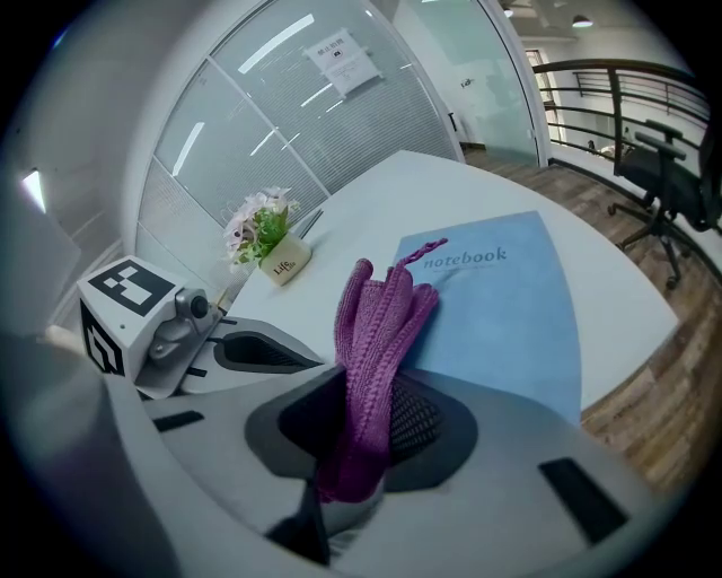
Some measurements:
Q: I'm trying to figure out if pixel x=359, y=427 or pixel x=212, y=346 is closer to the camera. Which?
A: Pixel x=359, y=427.
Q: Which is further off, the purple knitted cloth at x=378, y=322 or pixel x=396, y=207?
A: Pixel x=396, y=207.
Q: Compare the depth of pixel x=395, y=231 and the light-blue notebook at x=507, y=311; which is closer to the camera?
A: The light-blue notebook at x=507, y=311.
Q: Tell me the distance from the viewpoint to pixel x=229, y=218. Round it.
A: Approximately 1.40 meters.
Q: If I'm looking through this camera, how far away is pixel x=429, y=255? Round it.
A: Approximately 0.16 meters.
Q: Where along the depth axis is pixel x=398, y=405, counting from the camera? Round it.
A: Approximately 0.08 meters.
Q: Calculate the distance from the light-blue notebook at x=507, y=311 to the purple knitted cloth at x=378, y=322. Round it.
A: Approximately 0.08 meters.
